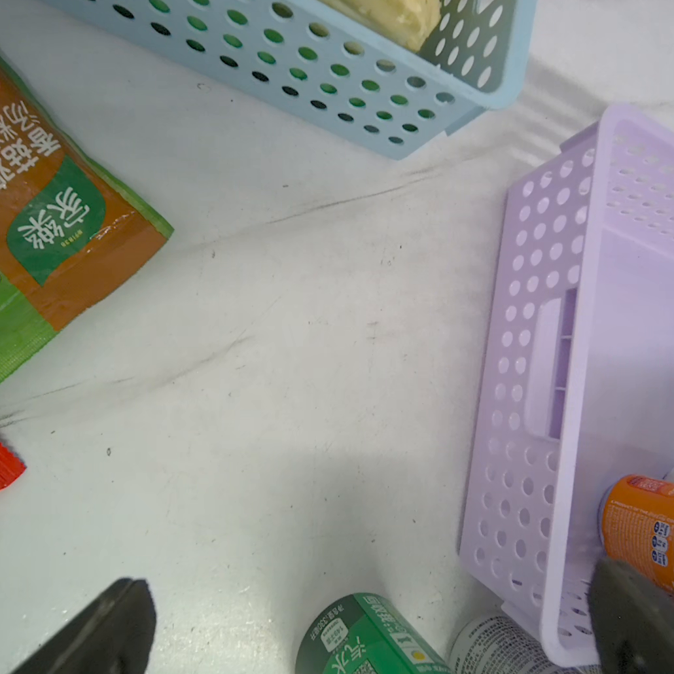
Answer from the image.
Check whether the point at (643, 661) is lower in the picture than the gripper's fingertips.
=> yep
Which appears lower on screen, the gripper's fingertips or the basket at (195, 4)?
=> the gripper's fingertips
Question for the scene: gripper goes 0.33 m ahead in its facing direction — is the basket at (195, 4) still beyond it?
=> nope
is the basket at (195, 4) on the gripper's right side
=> nope
